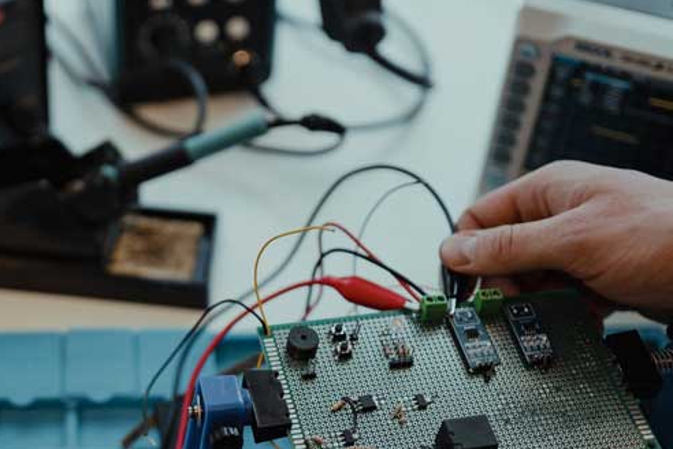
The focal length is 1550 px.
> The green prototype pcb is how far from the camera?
From where the picture was taken, the green prototype pcb is about 0.629 m away.
